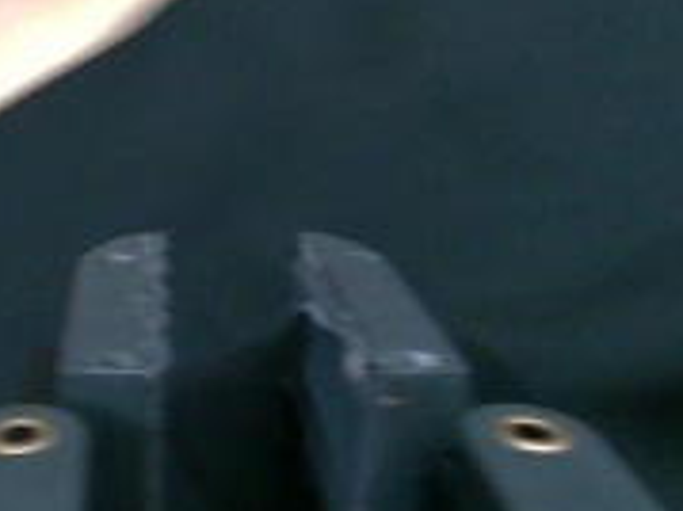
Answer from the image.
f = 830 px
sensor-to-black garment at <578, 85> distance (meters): 0.20
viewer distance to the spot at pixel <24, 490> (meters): 0.06
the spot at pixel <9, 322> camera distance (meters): 0.16
